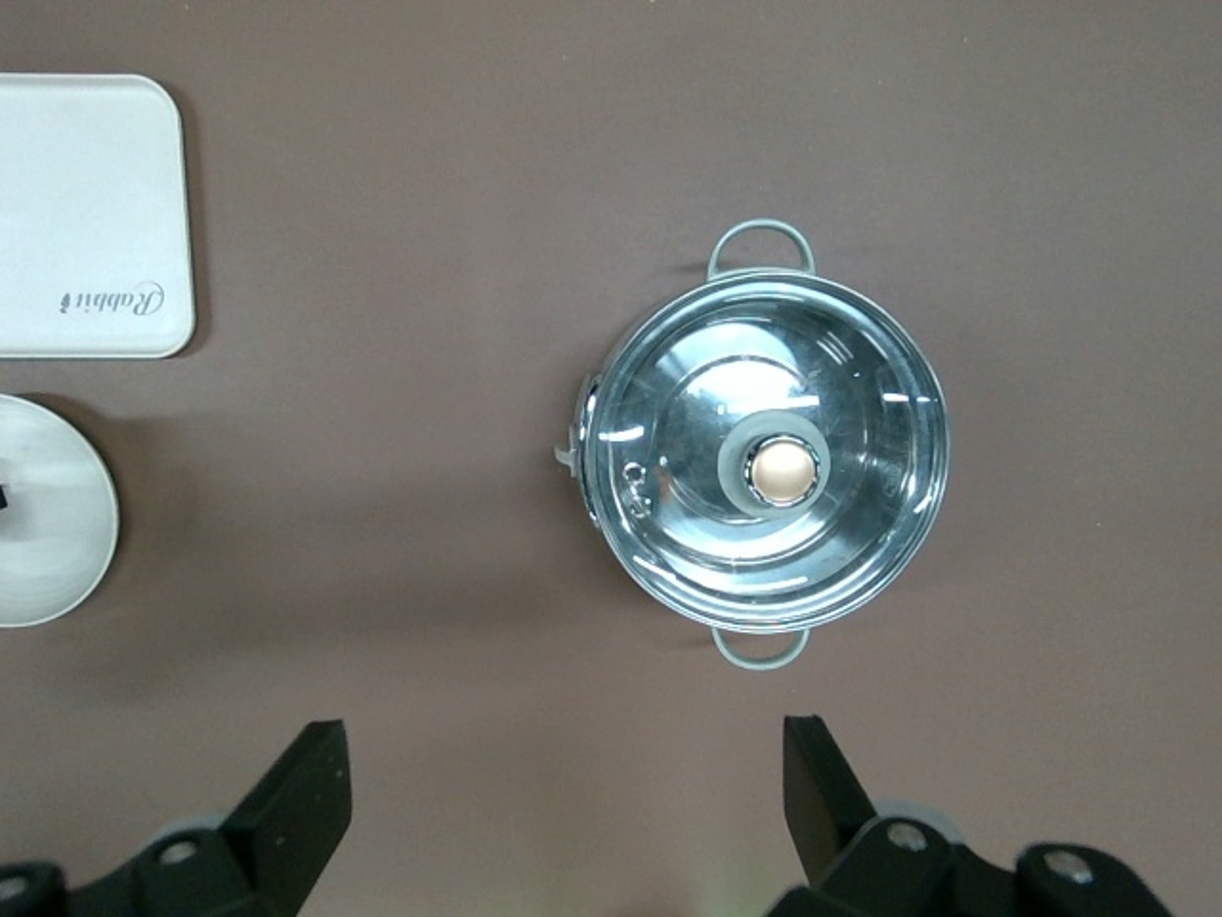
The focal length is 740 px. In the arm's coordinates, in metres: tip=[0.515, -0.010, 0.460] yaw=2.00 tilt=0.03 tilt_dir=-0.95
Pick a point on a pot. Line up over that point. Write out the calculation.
Pot: pixel (766, 469)
Spot straight below the gripper: (611, 486)
Gap right in the image ≈ 0.094 m
Gap up in the image ≈ 0.021 m
Image right, in the arm's axes = (cos(yaw), sin(yaw)) = (cos(2.00), sin(2.00)) = (-0.416, 0.909)
Image up, in the arm's axes = (-sin(yaw), cos(yaw)) = (-0.909, -0.416)
Move = gap right × image right + gap up × image up = 0.094 × (-0.416, 0.909) + 0.021 × (-0.909, -0.416) = (-0.058, 0.077) m
New position = tip + move = (0.515, -0.010) + (-0.058, 0.077) = (0.457, 0.067) m
Distance to move = √((-0.058)² + 0.077²) = 0.096 m
Lined up before the move (within 0.02 m)? 0.096 ≥ 0.02, so no
